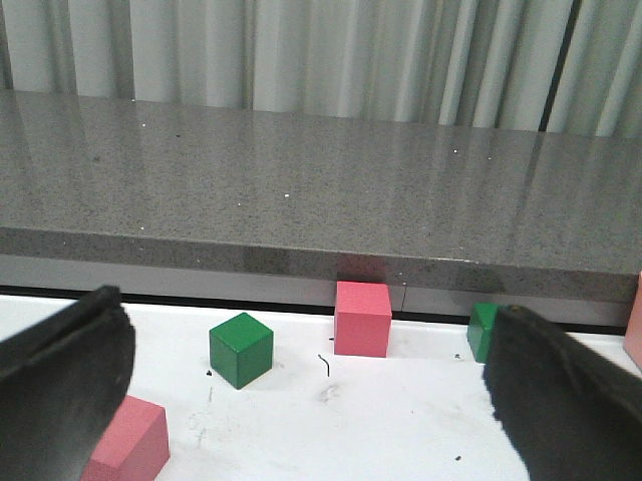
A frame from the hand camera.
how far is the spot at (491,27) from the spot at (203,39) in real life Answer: About 63.1 cm, straight-line.
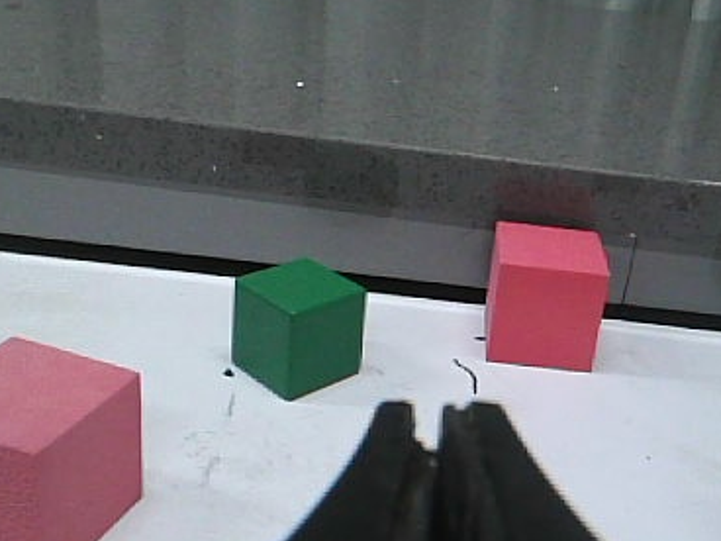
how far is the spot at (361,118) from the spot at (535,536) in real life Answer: About 52.6 cm, straight-line.
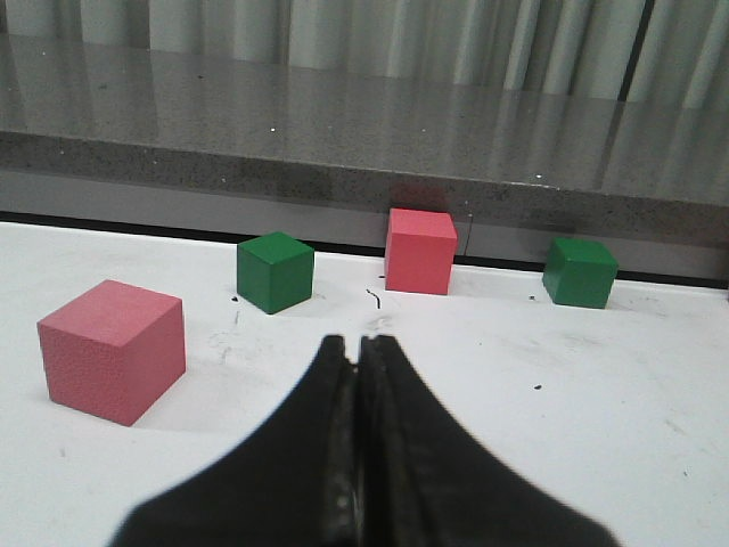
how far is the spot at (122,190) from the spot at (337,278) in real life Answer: About 23.8 cm, straight-line.
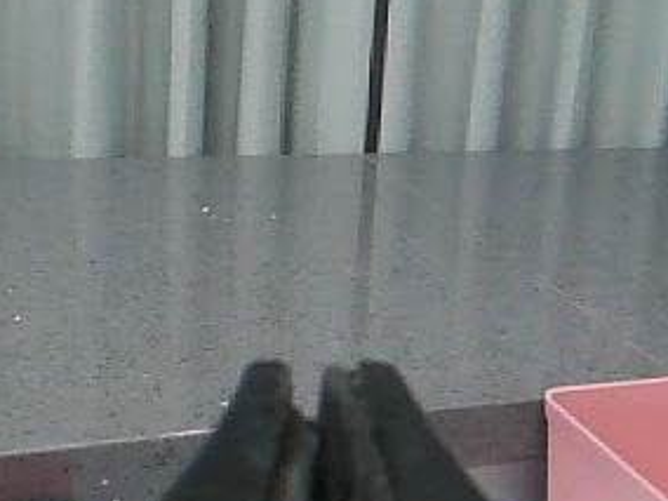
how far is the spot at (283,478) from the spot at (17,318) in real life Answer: About 73.7 cm, straight-line.
